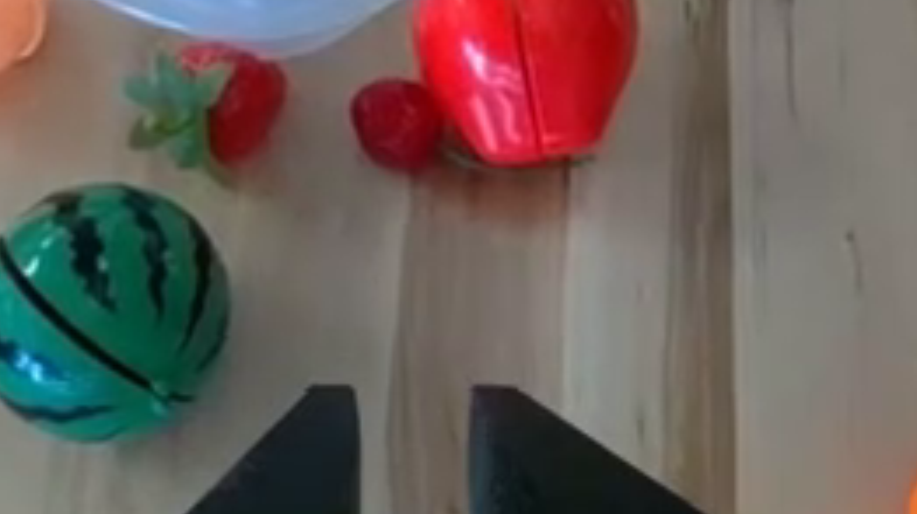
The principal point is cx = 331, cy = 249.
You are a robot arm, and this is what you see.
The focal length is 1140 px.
Question: Please provide the camera-relative position of the striped green ball as an (x, y, z) triple in cm, using the convention x right, y up, z backward.
Answer: (-5.1, -1.0, -25.0)

